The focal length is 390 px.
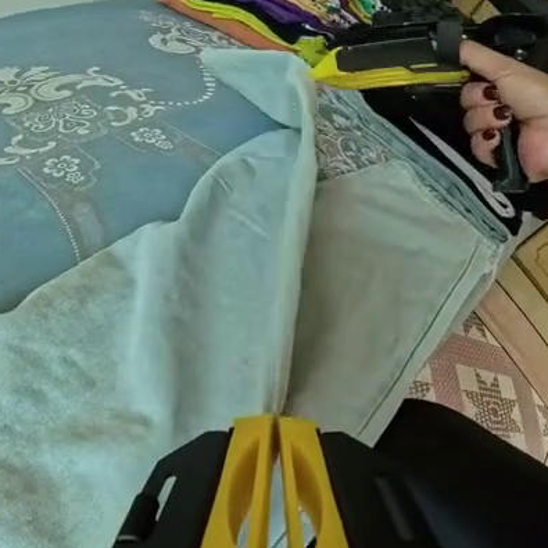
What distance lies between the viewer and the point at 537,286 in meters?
2.139

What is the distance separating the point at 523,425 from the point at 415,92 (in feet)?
5.296

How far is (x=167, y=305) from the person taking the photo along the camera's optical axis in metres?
0.383

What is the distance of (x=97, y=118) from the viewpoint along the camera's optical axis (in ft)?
2.036

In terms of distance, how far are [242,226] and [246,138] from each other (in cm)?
27.7

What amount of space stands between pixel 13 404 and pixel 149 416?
0.123 meters

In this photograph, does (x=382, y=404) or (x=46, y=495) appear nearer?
(x=46, y=495)

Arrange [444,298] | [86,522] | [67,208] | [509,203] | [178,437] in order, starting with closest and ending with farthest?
[86,522]
[178,437]
[67,208]
[444,298]
[509,203]

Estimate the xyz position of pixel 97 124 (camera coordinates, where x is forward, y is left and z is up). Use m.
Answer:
(0.609, 0.276, 0.263)

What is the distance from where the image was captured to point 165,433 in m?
0.297

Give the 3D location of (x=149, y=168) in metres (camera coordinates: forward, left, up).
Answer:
(0.564, 0.175, 0.160)

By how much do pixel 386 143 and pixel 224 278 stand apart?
2.097ft

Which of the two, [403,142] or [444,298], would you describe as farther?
[403,142]

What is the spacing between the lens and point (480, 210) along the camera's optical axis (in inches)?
31.78

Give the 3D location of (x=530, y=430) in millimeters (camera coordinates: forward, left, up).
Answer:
(1582, -1294, -668)

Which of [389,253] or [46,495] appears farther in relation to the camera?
[389,253]

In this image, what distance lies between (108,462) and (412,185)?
76.2cm

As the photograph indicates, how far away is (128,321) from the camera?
360 millimetres

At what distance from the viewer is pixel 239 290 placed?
16.70 inches

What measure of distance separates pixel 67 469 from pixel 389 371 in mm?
345

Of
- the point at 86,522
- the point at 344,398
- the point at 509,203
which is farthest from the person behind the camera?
the point at 509,203

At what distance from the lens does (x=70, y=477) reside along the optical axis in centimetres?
25.1

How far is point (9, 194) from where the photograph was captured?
0.462 meters
